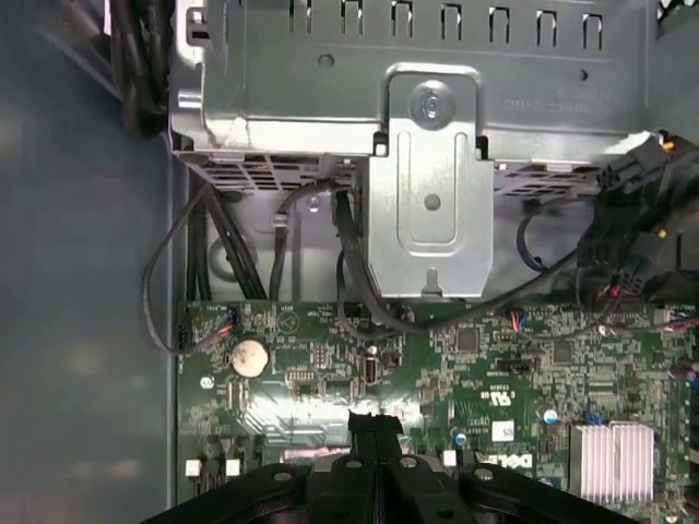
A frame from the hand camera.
Query: Can you tell me whether the motherboard located at 492,359 or the spot at pixel 370,221 is closer to the camera?
Result: the spot at pixel 370,221
Query: Can you tell me whether the spot at pixel 576,61 or the spot at pixel 668,483 is closer to the camera?
Result: the spot at pixel 576,61
Query: Can you tell me whether the spot at pixel 296,432 or the spot at pixel 166,99 is closer to the camera?
Result: the spot at pixel 166,99
Query: What's the distance from my viewpoint to the spot at pixel 618,49?
Result: 7 in
Query: Tell me how far into the scene the spot at pixel 403,281 sits, measured from the camera.
Result: 6 in
